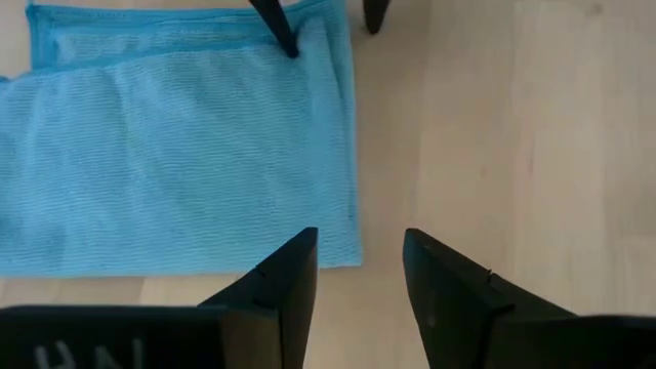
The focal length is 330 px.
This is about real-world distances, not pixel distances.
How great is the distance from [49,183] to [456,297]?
233 mm

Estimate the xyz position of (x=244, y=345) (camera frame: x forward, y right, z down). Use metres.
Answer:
(0.042, -0.011, 0.020)

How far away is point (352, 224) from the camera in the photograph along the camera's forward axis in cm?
17.5

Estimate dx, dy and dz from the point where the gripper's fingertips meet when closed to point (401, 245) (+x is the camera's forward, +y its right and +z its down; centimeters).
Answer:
(6.3, 2.7, 1.1)

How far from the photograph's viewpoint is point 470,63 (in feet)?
0.618

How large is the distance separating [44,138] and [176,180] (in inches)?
3.60

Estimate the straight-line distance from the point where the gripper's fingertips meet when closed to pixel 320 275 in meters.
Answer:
0.071

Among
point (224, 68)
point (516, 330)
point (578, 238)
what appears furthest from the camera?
point (224, 68)

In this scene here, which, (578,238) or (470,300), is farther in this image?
(578,238)

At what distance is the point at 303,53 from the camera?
19.6cm

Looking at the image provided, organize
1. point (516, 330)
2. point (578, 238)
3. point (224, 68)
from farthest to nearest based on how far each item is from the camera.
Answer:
1. point (224, 68)
2. point (578, 238)
3. point (516, 330)

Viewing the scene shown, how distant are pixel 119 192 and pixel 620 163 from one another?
275 mm

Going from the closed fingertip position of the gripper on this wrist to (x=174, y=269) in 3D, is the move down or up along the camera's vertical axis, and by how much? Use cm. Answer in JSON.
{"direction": "down", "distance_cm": 2.5}

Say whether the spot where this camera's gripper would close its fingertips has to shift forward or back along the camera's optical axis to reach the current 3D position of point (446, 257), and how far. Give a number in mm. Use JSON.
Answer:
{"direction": "back", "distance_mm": 29}

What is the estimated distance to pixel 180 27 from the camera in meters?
0.207

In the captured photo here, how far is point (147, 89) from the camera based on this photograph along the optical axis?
203 millimetres

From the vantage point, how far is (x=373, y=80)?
0.191 m

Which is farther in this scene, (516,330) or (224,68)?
(224,68)

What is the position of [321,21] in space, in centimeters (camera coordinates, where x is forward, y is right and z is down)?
(19.8, -0.6, -10.0)

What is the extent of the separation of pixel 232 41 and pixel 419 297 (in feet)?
0.607

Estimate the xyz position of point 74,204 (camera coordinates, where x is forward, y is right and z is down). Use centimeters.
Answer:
(19.2, -15.0, 1.0)

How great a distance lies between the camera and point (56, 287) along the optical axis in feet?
0.602

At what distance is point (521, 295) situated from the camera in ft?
0.206

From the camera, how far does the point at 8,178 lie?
197 mm

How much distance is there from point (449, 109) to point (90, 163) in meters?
0.212

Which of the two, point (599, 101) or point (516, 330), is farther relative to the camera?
point (599, 101)

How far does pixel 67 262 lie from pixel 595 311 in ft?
0.917
